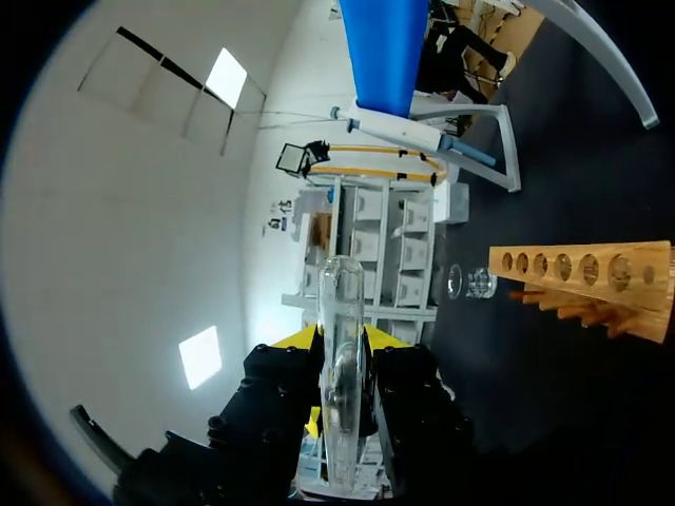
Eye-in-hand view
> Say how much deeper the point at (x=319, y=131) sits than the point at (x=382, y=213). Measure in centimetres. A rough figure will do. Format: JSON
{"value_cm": 55}
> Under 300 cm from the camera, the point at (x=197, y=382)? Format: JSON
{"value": true}
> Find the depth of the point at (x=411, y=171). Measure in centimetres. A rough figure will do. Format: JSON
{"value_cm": 222}
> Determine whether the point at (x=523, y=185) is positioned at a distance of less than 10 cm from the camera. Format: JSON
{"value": false}
